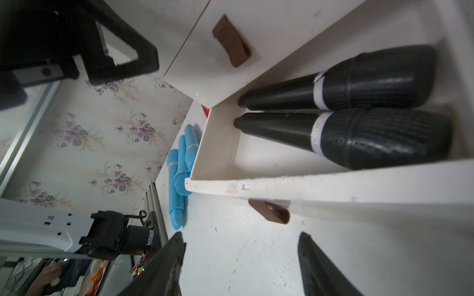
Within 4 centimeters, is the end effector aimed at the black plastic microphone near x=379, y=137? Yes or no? No
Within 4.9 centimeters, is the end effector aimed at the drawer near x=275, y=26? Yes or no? No
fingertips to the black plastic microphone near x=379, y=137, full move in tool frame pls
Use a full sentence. Shift 3.3 inches to the right, 1.9 inches up and 1.2 inches forward.
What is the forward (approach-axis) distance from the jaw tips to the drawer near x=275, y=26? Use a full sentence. The remaining forward travel before the fingers are even with the drawer near x=275, y=26 is 3.7 inches.
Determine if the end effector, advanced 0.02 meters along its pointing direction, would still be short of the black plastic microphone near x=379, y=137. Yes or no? Yes
